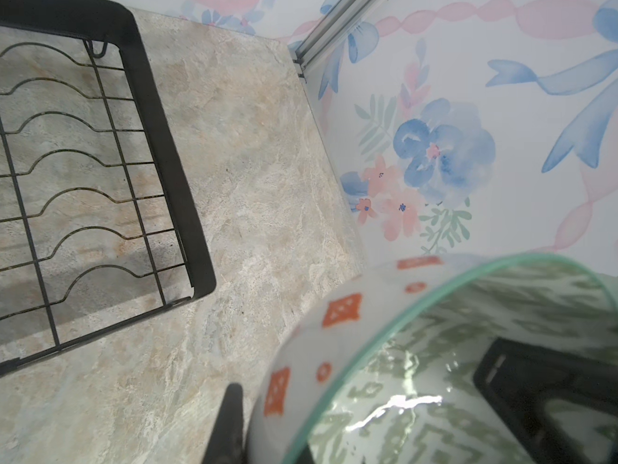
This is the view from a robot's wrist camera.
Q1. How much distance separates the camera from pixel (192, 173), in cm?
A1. Roughly 36.7 centimetres

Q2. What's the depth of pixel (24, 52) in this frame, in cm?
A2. Roughly 24.5 centimetres

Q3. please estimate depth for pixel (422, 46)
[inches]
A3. Roughly 20.6 inches

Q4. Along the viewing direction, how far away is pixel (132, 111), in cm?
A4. Roughly 32.4 centimetres

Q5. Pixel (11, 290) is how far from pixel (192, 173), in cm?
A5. Roughly 21.0 centimetres

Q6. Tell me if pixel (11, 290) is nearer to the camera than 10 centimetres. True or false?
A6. False

